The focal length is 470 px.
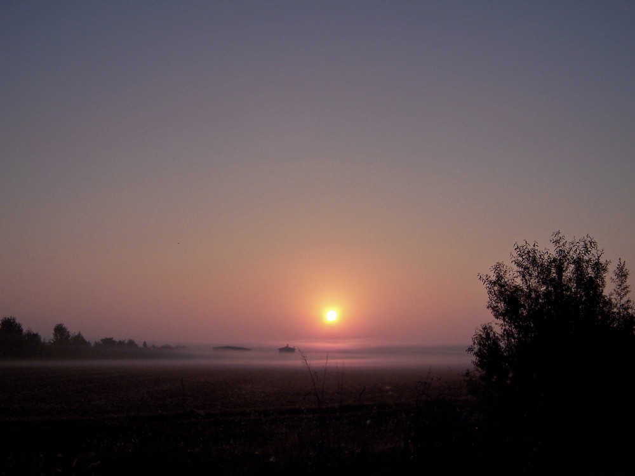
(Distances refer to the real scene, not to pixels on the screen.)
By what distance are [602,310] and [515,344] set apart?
12.2 feet

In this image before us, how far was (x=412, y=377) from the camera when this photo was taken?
6938 centimetres

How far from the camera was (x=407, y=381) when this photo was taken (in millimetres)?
57188

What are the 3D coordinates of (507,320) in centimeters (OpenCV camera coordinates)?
(819, 358, 2041)

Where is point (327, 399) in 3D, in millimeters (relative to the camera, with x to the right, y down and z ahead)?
(765, 11799, 34469)

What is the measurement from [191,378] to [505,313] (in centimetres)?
4926

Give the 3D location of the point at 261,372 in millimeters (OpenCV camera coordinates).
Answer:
(-9136, 22187, 77625)

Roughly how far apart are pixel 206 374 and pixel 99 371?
15853mm

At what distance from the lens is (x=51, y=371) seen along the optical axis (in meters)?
67.2

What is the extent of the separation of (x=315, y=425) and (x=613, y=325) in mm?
12892

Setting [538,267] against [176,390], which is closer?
[538,267]

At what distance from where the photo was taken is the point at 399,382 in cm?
5603

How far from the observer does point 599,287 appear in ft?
63.9

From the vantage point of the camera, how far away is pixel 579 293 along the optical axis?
760 inches

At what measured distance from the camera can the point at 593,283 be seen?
19312mm

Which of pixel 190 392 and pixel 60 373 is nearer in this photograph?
pixel 190 392

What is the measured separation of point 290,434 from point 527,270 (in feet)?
40.2

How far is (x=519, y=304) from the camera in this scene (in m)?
19.9

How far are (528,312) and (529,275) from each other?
83.3 inches

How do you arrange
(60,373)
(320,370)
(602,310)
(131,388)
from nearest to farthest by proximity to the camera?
1. (602,310)
2. (131,388)
3. (60,373)
4. (320,370)

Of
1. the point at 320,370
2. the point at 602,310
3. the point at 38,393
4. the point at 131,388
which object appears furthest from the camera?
the point at 320,370

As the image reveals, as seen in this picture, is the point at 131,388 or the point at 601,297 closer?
the point at 601,297

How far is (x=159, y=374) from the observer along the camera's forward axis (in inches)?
2645
